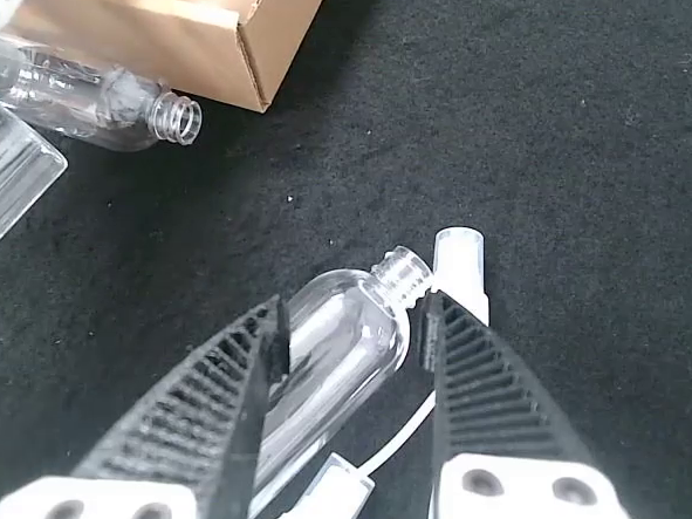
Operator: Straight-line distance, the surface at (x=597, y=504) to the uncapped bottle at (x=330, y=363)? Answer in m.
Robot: 0.090 m
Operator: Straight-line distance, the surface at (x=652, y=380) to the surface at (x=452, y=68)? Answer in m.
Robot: 0.143 m
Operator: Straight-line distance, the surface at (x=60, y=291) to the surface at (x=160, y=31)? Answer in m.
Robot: 0.105 m
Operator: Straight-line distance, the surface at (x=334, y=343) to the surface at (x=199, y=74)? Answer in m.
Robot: 0.123 m
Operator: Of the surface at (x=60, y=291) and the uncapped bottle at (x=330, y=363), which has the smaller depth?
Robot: the uncapped bottle at (x=330, y=363)
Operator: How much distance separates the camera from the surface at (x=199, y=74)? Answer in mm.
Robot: 207 mm
